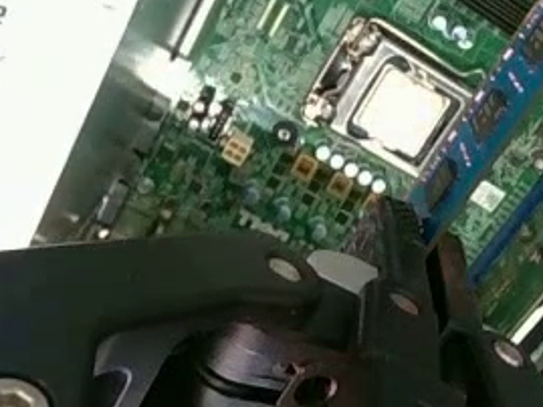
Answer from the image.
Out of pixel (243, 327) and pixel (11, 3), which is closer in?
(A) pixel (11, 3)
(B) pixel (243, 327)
B
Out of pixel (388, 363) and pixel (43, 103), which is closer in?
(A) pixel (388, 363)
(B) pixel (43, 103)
A
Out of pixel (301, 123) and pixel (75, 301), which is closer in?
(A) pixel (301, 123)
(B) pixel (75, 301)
B
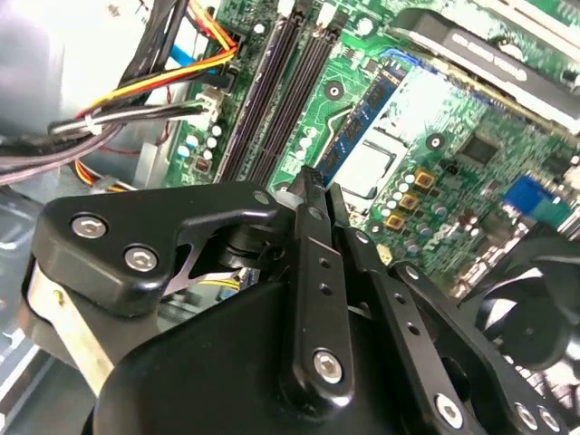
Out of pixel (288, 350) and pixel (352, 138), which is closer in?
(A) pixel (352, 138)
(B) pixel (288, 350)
B
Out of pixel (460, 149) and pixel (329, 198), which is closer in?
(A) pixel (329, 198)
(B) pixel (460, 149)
A
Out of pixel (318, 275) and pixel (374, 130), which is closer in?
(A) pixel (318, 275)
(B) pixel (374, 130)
A
